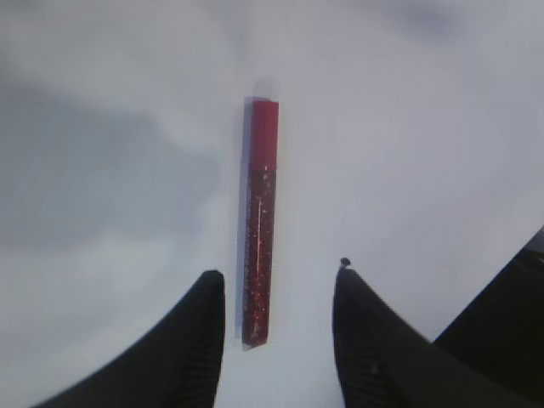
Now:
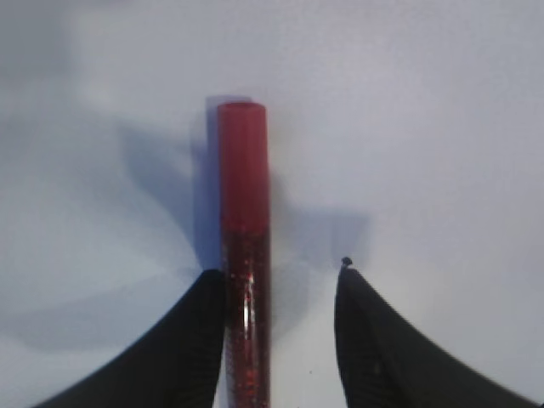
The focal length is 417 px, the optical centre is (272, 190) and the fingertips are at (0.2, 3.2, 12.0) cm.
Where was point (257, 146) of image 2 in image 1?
[273, 124]
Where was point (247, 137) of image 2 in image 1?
[269, 118]
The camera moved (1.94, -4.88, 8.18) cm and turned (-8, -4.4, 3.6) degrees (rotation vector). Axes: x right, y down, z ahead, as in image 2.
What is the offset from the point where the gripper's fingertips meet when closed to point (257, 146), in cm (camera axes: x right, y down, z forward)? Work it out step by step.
Same point in image 1: (273, 124)
Lens distortion: small
Without the rotation = (273, 124) rotated by (8, 4.4, -3.6) degrees = (300, 61)
Disparity in y = 61 - 146 = -85 px
Pixels from centre = 61 - 190 = -129 px
Depth = (focal length * move down - pixels from centre * move ahead) / disparity = (417 * (-4.88) - (-129) * 8.18) / (-85) = (-2034.96 - (-1055.22)) / (-85) = -979.74 / (-85) = 11.5 cm
Right of the camera = (x - centre x) * depth / focal length = (257 - 272) * 11.5 / 417 = -0.4 cm
Down from the camera = (y - centre y) * depth / focal length = (146 - 190) * 11.5 / 417 = -1.2 cm
From the fingertips = (right, down, depth) - fingertips = (-0.4, -1.2, 11.5) - (0.2, 3.2, 12.0) = (-0.6, -4.4, -0.5) cm
Between the fingers? no
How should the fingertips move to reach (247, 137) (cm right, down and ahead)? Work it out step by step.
Same point in image 1: (269, 118)
Lens distortion: small
Without the rotation = (269, 118) rotated by (8, 4.4, -3.6) degrees = (295, 55)
Disparity in y = 55 - 137 = -82 px
Pixels from centre = 55 - 190 = -135 px
Depth = (focal length * move down - pixels from centre * move ahead) / disparity = (417 * (-4.88) - (-135) * 8.18) / (-82) = (-2034.96 - (-1104.3)) / (-82) = -930.66 / (-82) = 11.3 cm
Right of the camera = (x - centre x) * depth / focal length = (247 - 272) * 11.3 / 417 = -0.7 cm
Down from the camera = (y - centre y) * depth / focal length = (137 - 190) * 11.3 / 417 = -1.4 cm
From the fingertips = (right, down, depth) - fingertips = (-0.7, -1.4, 11.3) - (0.2, 3.2, 12.0) = (-0.9, -4.6, -0.7) cm
Between the fingers? no
